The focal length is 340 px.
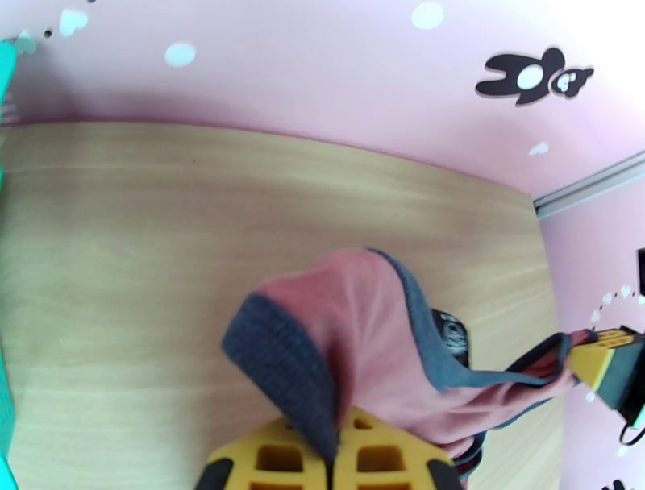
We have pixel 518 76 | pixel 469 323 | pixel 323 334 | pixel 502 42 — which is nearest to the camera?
pixel 323 334

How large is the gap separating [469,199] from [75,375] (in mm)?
472

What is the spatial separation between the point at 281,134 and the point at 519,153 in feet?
1.072

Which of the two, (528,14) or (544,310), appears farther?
(544,310)

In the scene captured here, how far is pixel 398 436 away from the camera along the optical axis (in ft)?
0.230

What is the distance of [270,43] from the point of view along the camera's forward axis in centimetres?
19.8

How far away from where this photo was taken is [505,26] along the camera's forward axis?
0.185 metres

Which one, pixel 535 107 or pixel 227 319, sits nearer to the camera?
pixel 227 319

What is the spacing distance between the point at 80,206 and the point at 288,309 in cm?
21.0

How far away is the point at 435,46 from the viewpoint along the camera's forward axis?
214mm

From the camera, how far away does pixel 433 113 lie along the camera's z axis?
0.304 m

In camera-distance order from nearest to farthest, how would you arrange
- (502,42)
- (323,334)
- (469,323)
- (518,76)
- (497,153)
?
(323,334) < (502,42) < (518,76) < (469,323) < (497,153)

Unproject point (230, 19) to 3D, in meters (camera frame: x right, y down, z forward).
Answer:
(-0.061, -0.148, 0.169)

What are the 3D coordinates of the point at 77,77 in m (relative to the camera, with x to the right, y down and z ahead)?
(-0.183, -0.129, 0.167)

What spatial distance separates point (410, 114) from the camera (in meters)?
0.302

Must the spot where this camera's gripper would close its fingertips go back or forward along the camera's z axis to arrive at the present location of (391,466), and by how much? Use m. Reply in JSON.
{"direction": "back", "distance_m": 0.022}

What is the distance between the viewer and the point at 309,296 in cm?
8.0

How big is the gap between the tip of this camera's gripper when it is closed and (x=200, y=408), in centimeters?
15.3

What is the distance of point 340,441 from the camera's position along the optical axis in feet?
0.225

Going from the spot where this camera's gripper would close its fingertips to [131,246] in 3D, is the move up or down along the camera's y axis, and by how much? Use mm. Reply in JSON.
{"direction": "up", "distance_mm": 53}

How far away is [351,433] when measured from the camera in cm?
7.2

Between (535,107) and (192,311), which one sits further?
(535,107)

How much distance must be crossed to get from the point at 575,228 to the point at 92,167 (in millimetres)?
771

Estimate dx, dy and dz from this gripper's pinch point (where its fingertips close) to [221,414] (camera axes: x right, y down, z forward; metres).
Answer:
(-0.075, 0.064, 0.117)

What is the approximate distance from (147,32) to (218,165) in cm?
12.6

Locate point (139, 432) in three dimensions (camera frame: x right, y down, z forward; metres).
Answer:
(-0.125, 0.120, 0.174)

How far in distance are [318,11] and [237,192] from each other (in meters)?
0.151
